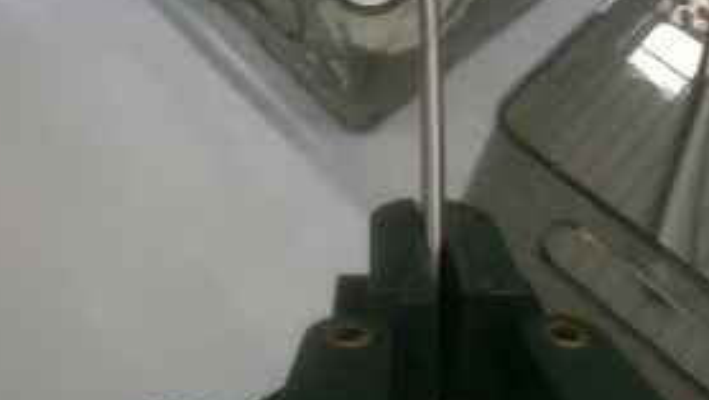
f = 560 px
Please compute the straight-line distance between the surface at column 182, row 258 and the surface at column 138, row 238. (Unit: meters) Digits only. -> 0.019
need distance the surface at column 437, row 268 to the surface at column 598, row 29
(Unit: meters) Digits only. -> 0.153
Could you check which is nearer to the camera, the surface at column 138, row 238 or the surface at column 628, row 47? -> surface at column 138, row 238
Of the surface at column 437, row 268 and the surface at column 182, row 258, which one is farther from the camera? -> surface at column 182, row 258
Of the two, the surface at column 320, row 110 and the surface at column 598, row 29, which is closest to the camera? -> surface at column 598, row 29
